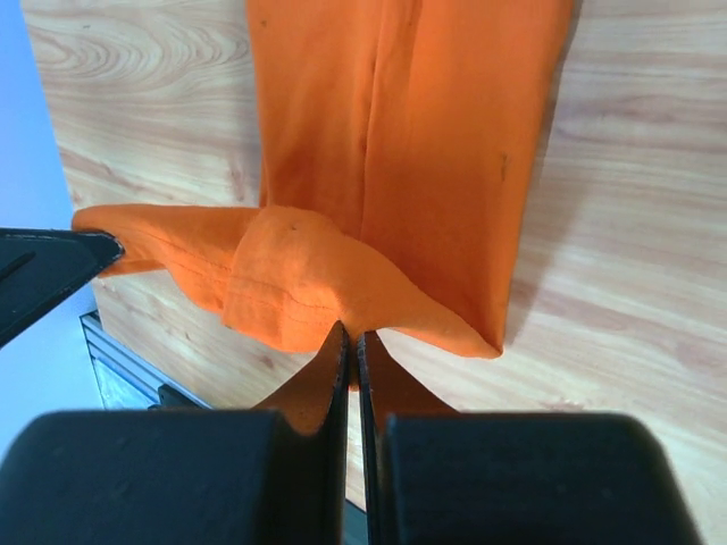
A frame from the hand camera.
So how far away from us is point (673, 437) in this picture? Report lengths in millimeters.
224mm.
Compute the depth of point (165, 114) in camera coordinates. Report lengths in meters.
0.377m.
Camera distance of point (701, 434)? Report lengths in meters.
0.215m.
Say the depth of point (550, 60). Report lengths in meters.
0.188m.
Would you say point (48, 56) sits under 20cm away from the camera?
No.
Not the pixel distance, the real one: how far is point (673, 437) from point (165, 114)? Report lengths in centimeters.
42.5cm.
